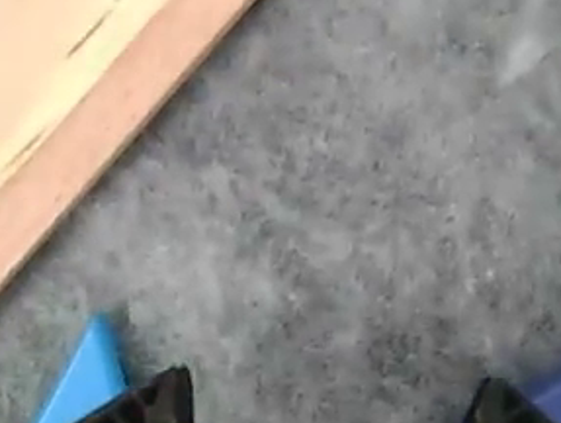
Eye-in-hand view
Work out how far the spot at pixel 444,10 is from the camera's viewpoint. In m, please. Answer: About 0.156 m
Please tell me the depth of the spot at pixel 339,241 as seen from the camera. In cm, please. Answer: About 15.6 cm
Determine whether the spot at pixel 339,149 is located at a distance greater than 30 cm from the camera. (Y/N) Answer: N
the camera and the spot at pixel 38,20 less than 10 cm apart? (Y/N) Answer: N
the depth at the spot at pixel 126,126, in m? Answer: About 0.149 m
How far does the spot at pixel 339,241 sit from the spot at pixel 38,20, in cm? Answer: About 6.3 cm
